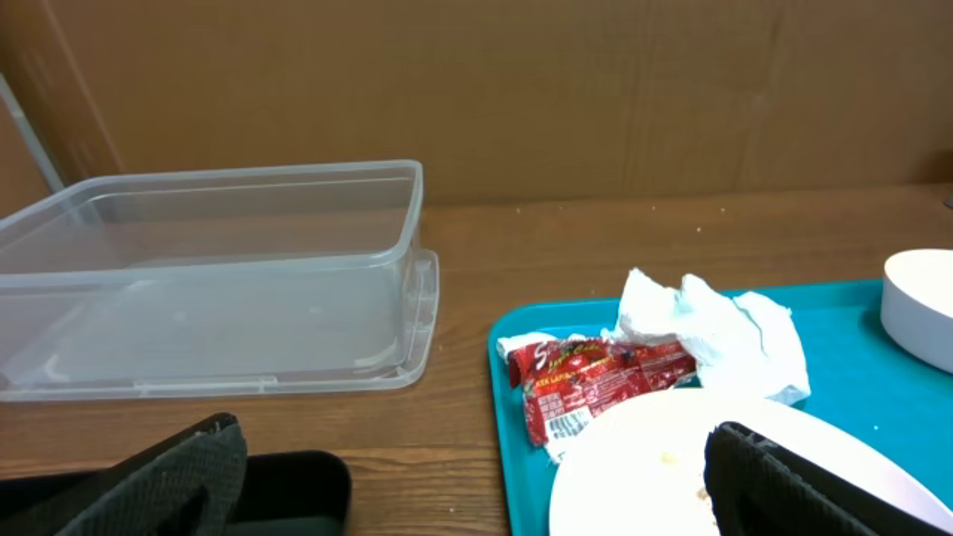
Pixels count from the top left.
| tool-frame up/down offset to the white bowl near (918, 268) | Down by 9.1 cm. |
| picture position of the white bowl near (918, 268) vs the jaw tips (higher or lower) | Higher. |
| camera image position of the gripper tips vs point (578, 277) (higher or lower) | Lower. |
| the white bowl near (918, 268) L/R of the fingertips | Right. |
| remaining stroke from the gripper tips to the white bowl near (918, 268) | 26.6 cm. |
